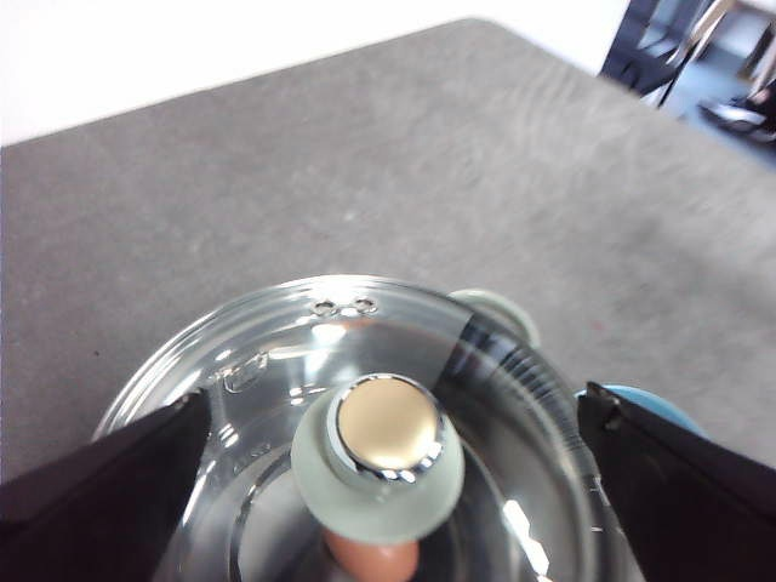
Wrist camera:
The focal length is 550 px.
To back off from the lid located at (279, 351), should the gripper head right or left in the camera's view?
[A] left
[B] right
[B]
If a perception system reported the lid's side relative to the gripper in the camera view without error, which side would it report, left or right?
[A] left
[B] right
[A]
